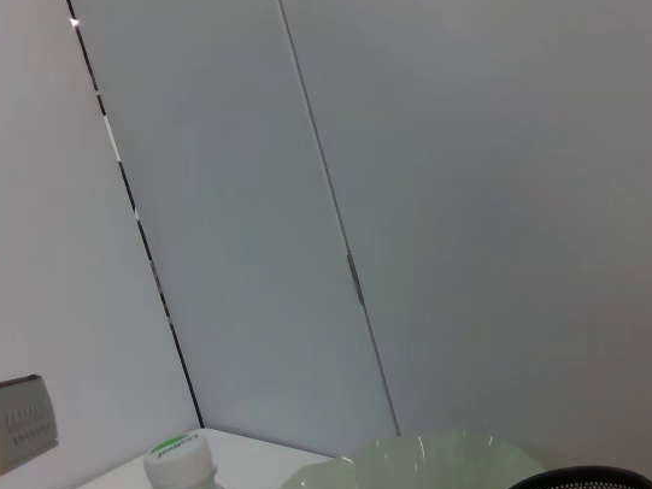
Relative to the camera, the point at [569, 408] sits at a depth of 0.495 m.
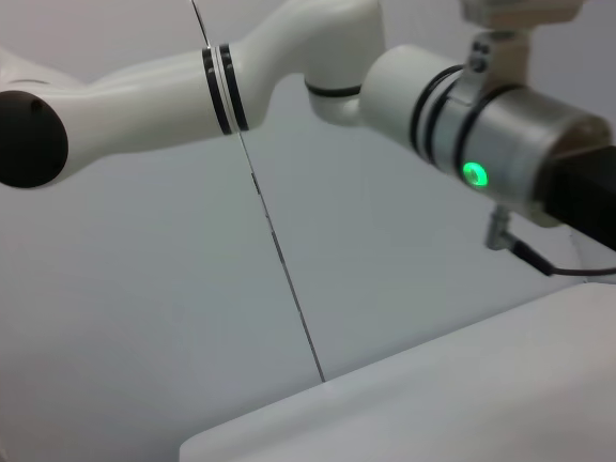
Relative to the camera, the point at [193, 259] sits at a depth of 0.844 m.
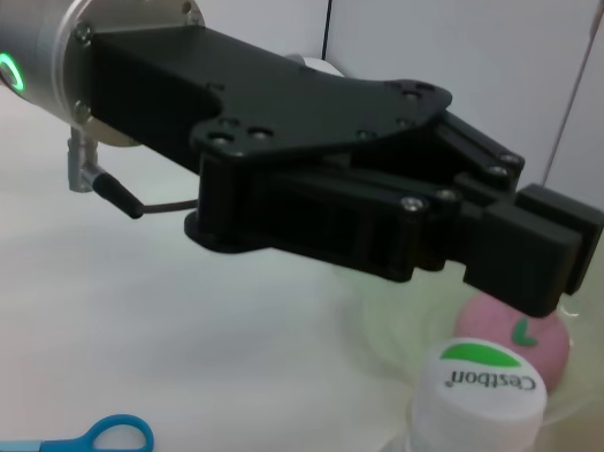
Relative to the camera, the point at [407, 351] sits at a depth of 0.438 m.
